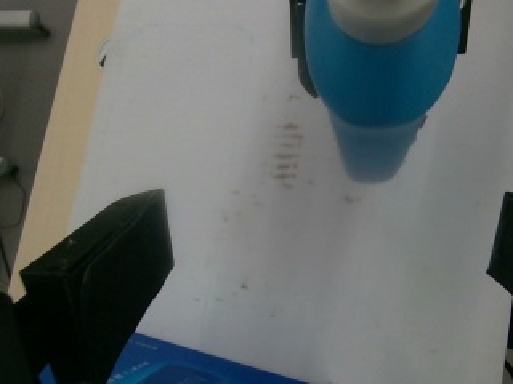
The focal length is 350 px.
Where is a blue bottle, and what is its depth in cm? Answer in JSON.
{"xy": [380, 52], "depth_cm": 10.4}
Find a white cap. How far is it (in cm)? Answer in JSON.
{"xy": [379, 21], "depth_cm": 9.3}
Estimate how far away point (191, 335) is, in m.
0.379
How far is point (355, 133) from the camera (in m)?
0.134
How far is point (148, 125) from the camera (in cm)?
42.6
